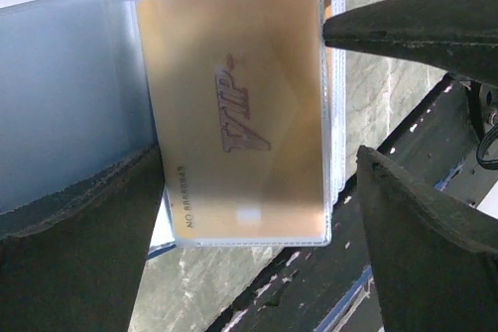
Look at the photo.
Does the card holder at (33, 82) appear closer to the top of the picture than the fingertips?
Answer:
yes
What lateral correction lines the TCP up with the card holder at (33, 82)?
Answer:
left: 6.2 centimetres
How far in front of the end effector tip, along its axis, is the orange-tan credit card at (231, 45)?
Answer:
1.4 centimetres
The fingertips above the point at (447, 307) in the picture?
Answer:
yes
